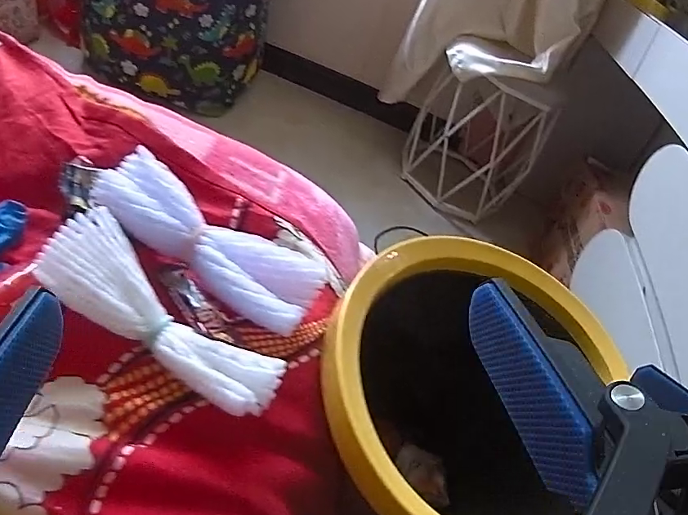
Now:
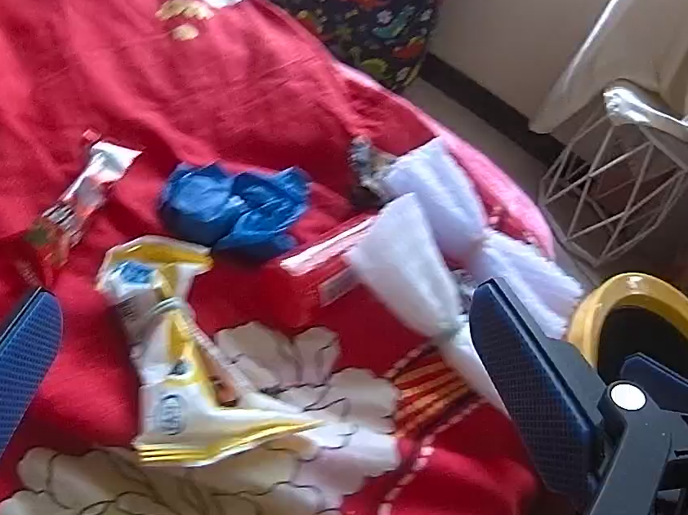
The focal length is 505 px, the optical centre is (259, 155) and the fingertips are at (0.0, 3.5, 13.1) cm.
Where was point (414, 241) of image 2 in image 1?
[101, 250]
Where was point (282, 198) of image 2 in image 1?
out of view
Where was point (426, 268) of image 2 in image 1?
[115, 274]
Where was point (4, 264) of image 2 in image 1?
out of view
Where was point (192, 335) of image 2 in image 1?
out of view
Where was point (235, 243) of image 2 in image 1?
out of view
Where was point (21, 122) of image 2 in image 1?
out of view
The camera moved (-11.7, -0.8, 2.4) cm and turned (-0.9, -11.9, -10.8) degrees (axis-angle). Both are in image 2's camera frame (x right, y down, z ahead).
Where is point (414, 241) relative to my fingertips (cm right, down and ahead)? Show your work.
Match in image 1: (101, 250)
Lens distortion: too large to triangulate
Estimated depth ≈ 24.3 cm
Right of the camera ≈ 7.8 cm
Down from the camera ≈ 4.3 cm
From the fingertips = (right, down, depth) - fingertips = (7.8, 4.3, 24.3) - (0.0, 3.5, 13.1) = (7.8, 0.8, 11.2) cm
Between the fingers? no
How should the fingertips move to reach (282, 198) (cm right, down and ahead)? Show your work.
Match in image 1: out of view, so can't triangulate
Estimated depth ≈ 26.4 cm
Right of the camera = (x - centre x) * depth / focal length = (282 - 259) * 26.4 / 505 = 1.2 cm
Down from the camera = (y - centre y) * depth / focal length = (198 - 155) * 26.4 / 505 = 2.2 cm
From the fingertips = (right, down, depth) - fingertips = (1.2, 2.2, 26.4) - (0.0, 3.5, 13.1) = (1.2, -1.3, 13.3) cm
Between the fingers? no
